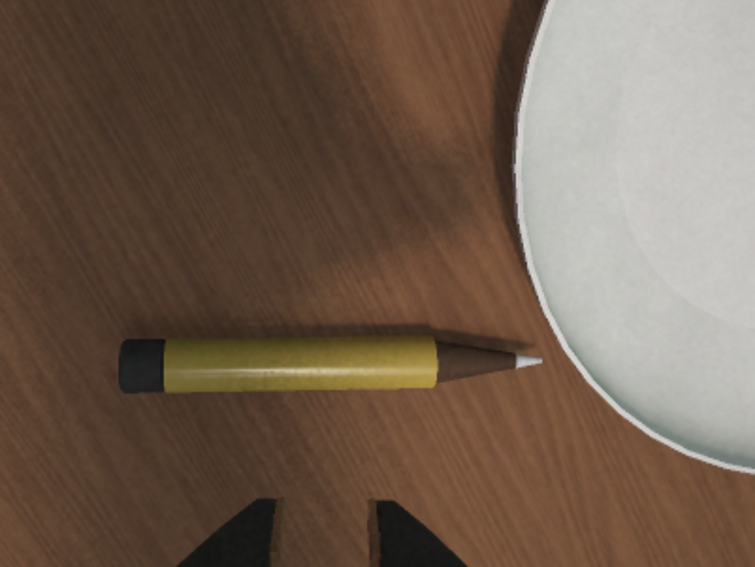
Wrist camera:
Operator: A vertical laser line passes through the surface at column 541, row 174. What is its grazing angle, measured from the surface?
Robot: 60 deg
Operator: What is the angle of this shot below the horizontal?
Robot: 68 deg
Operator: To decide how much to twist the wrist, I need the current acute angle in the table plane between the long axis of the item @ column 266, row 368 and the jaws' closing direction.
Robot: 0 deg
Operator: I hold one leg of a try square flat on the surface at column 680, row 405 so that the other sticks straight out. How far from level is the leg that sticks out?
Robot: 55 deg
